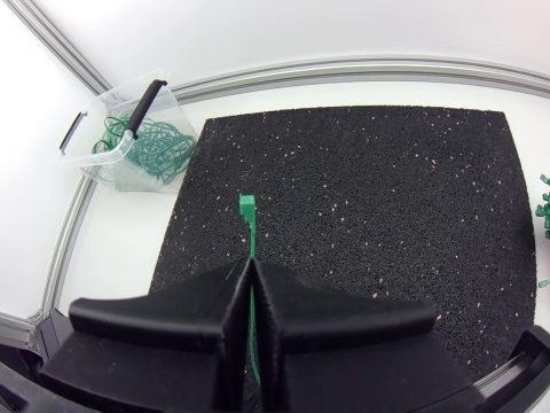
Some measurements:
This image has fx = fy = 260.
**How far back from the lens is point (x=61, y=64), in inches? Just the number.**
17.9

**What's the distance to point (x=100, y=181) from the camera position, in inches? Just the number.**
19.6

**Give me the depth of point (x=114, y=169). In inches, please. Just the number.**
15.4

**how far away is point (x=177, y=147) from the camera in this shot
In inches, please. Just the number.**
18.0

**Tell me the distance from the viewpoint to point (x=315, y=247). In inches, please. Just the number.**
13.4

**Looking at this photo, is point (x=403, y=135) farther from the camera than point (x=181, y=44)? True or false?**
False.

